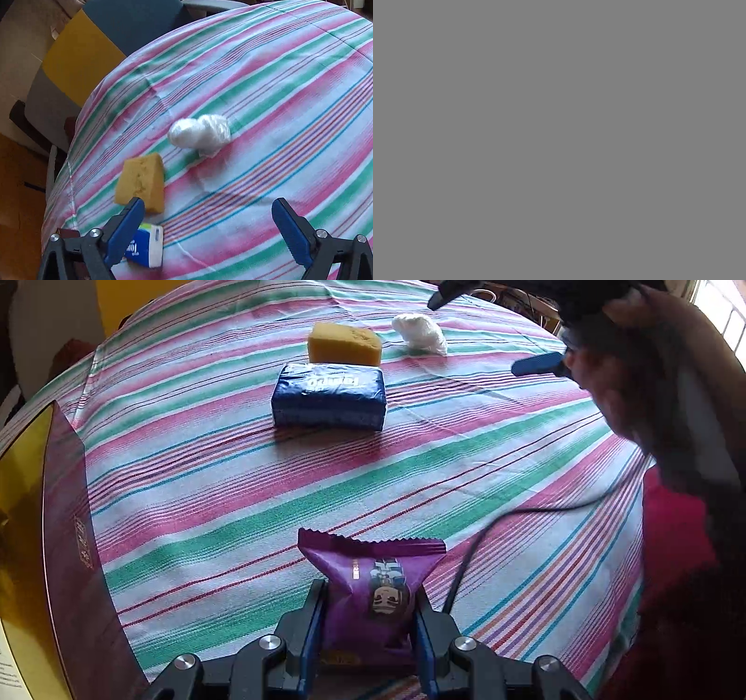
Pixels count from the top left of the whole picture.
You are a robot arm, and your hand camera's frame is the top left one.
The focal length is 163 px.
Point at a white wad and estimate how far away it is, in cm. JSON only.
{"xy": [199, 135], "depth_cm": 16.6}
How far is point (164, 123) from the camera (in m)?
0.24
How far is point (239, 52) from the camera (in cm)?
22.7
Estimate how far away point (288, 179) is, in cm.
14.2
